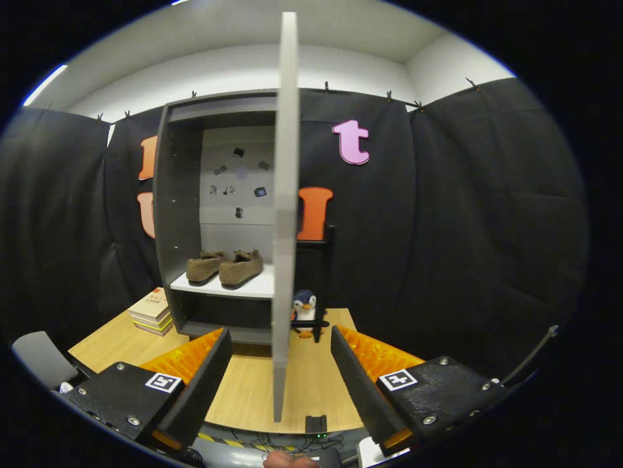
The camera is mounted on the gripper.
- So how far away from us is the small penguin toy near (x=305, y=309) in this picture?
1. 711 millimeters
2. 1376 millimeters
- 1
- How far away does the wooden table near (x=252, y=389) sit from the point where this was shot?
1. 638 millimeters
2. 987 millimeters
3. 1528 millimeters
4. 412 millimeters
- 4
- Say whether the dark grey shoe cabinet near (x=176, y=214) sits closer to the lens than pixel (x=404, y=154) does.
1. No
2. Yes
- 2
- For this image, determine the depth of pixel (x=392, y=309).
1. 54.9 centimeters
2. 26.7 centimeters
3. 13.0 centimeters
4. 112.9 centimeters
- 4
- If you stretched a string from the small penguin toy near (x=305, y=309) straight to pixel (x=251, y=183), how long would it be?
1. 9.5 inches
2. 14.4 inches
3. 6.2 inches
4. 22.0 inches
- 4
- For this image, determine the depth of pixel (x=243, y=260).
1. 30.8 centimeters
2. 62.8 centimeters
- 2
